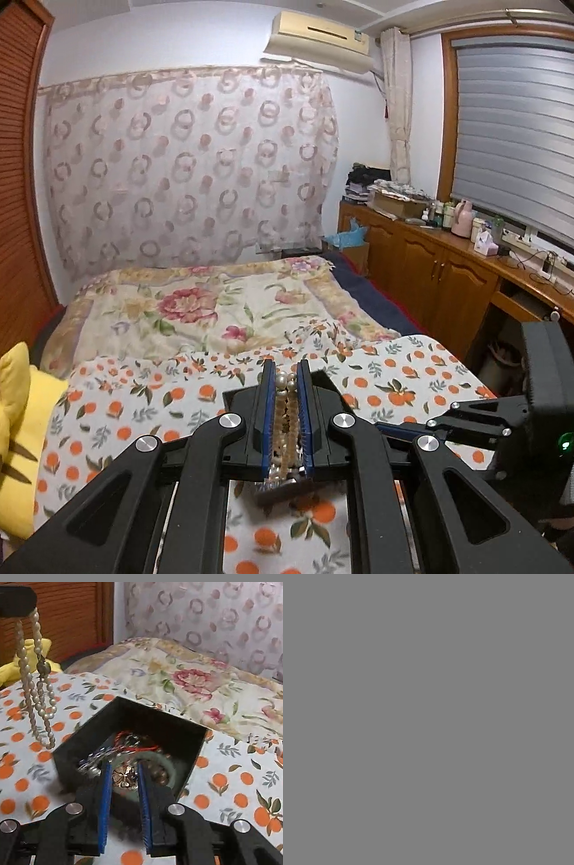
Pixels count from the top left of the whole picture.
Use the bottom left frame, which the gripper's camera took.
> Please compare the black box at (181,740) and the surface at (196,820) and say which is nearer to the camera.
the surface at (196,820)
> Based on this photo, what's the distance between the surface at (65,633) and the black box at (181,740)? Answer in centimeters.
101.4cm
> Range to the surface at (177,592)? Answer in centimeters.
174.3cm
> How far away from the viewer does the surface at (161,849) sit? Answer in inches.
2.7in
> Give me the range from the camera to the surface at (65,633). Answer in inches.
40.1in
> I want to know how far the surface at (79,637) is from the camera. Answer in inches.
44.6in
